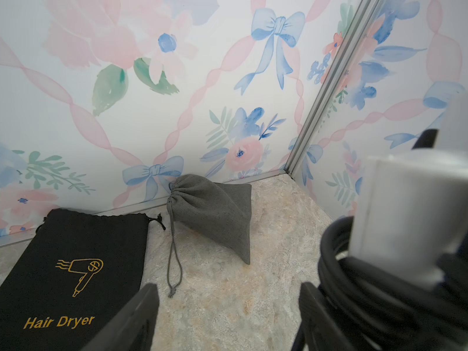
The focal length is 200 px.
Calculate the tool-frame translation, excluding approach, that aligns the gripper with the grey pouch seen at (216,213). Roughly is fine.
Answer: Aligning the claw with the grey pouch seen at (216,213) in the gripper's own frame takes 0.03 m left and 0.16 m down.
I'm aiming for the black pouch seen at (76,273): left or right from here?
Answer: Left, that's it.
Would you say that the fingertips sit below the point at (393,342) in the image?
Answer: No.
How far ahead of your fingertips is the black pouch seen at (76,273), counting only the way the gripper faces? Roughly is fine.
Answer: 0.17 m or so.
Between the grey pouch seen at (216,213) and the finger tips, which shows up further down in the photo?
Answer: In the photo, the finger tips appear further down.
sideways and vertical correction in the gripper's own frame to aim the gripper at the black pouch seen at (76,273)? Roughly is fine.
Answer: It's 0.27 m left and 0.21 m down in the gripper's frame.
